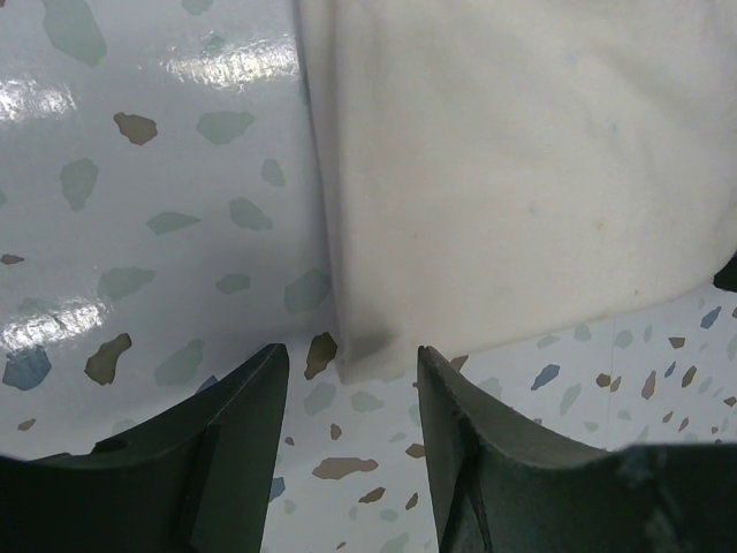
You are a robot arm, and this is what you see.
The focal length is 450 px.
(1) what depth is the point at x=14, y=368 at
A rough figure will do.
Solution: 137 millimeters
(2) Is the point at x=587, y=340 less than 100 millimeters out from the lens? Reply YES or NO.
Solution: NO
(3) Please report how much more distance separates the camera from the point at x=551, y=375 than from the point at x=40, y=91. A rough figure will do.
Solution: 120 millimeters
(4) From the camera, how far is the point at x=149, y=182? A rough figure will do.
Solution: 136 millimeters
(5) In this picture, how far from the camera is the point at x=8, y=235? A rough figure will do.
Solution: 126 millimeters
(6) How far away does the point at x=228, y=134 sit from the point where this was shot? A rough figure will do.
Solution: 141 millimeters
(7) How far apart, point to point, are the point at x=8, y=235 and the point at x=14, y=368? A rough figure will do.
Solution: 42 millimeters
